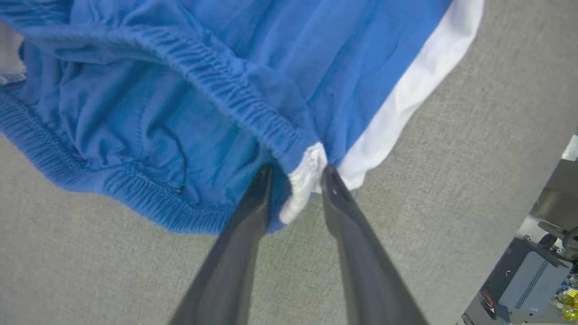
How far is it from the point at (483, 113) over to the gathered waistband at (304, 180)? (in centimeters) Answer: Approximately 10.5 cm.
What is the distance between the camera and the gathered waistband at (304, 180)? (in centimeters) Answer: Maybe 9.5 cm.
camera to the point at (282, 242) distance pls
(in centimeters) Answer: Around 12.8 cm.
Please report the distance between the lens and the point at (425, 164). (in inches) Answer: The depth is 4.7 in.
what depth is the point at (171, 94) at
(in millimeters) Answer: 111 mm from the camera.
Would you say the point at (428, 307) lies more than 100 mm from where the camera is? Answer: Yes.
